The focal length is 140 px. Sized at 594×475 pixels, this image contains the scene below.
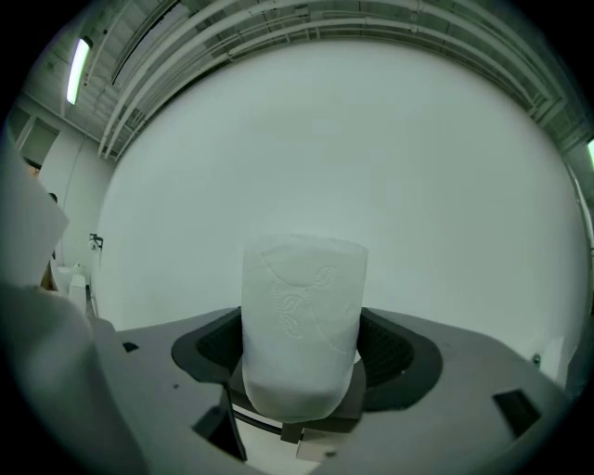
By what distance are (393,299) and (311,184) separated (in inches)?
7.45

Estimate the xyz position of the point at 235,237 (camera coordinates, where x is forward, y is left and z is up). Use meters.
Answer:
(0.207, 0.098, 0.000)

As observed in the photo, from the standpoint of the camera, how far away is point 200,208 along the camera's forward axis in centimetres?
24.0

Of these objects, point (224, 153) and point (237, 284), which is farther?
point (224, 153)

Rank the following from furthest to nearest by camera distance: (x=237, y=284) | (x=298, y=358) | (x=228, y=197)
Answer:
1. (x=228, y=197)
2. (x=237, y=284)
3. (x=298, y=358)

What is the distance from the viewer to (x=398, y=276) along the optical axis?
14.7 centimetres

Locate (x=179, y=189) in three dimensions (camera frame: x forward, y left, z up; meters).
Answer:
(0.269, 0.288, 0.117)

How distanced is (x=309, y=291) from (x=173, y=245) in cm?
33.2

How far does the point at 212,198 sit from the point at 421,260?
1.146ft

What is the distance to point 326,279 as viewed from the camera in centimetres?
6.2

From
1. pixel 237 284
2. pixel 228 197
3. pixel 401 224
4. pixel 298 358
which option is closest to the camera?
pixel 298 358

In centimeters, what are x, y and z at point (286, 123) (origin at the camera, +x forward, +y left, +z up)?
(23.4, 2.4, 22.9)

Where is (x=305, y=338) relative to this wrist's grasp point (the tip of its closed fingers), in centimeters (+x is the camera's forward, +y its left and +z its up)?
(-4.6, -1.1, 0.3)

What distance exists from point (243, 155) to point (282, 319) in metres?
0.286

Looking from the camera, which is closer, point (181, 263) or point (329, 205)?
point (329, 205)

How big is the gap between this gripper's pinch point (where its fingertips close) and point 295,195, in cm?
14.6

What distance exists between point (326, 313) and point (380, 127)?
298 mm

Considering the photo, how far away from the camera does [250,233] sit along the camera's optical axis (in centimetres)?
20.2

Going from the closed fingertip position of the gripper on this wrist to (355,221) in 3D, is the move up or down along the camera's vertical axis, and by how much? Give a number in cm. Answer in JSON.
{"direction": "up", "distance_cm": 7.4}

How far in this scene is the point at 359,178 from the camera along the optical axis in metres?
0.181

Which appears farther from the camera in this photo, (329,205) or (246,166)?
(246,166)

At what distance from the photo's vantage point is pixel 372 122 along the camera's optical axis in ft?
0.642

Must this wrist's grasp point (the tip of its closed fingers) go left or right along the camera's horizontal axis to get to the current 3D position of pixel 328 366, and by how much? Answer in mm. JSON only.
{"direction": "right", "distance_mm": 23}

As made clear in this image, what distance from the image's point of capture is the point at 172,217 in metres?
0.259

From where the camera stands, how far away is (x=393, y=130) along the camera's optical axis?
0.605ft

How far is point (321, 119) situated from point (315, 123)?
0.73 inches

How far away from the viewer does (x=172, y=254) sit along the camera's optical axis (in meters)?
0.240
